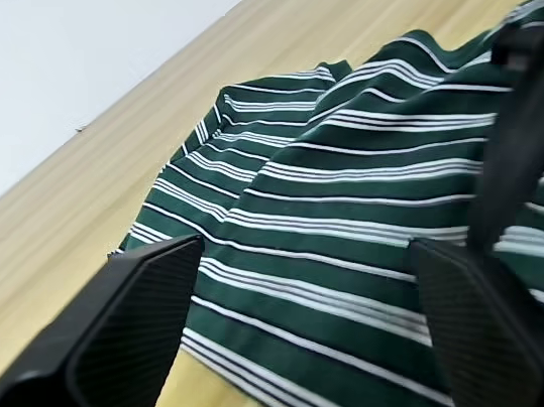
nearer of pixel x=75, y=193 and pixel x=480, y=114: pixel x=480, y=114
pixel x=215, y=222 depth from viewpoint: 0.208 m
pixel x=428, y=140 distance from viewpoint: 0.159 m
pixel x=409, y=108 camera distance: 0.178 m
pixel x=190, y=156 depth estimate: 0.298 m
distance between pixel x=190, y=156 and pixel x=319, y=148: 0.150 m
